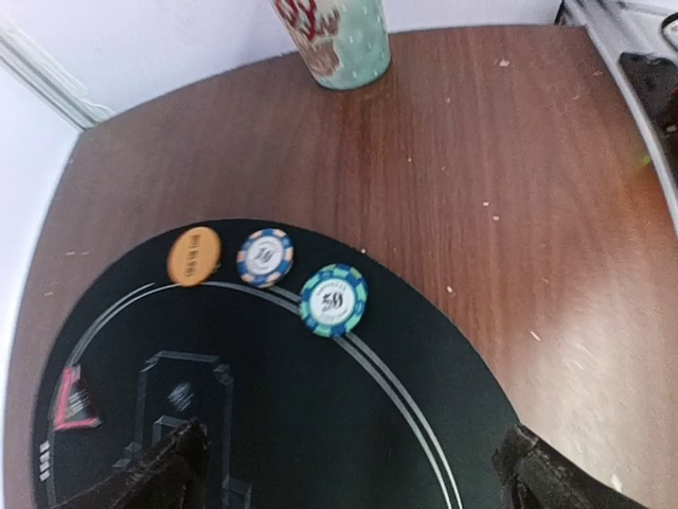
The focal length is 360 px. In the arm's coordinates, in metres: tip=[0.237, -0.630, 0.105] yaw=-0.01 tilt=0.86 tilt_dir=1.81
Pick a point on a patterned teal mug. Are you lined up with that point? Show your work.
Patterned teal mug: at (340, 36)
Going straight down, the gripper lands at: (402, 430)
Error right in the picture ≈ -0.021 m
Error up in the picture ≈ 0.262 m
Picture right, in the arm's axes = (cos(yaw), sin(yaw)) = (cos(-0.01), sin(-0.01)) = (1.000, -0.010)
Picture up, in the arm's axes = (-sin(yaw), cos(yaw)) = (0.010, 1.000)
Move = error right · picture right + error up · picture up = -0.021 · (1.000, -0.010) + 0.262 · (0.010, 1.000) = (-0.018, 0.262) m
Goal = tip + move = (0.237, -0.630) + (-0.018, 0.262) = (0.219, -0.368) m
Distance to move = √((-0.018)² + 0.262²) = 0.263 m
Lined up (within 0.02 m)? 0.263 ≥ 0.02, so no
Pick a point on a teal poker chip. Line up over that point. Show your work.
Teal poker chip: at (335, 294)
Going straight down, the gripper lands at: (402, 430)
Error right in the picture ≈ -0.036 m
Error up in the picture ≈ 0.079 m
Picture right, in the arm's axes = (cos(yaw), sin(yaw)) = (cos(-0.01), sin(-0.01)) = (1.000, -0.010)
Picture up, in the arm's axes = (-sin(yaw), cos(yaw)) = (0.010, 1.000)
Move = error right · picture right + error up · picture up = -0.036 · (1.000, -0.010) + 0.079 · (0.010, 1.000) = (-0.035, 0.079) m
Goal = tip + move = (0.237, -0.630) + (-0.035, 0.079) = (0.202, -0.551) m
Distance to move = √((-0.035)² + 0.079²) = 0.086 m
Already lined up (within 0.02 m)? 0.086 ≥ 0.02, so no
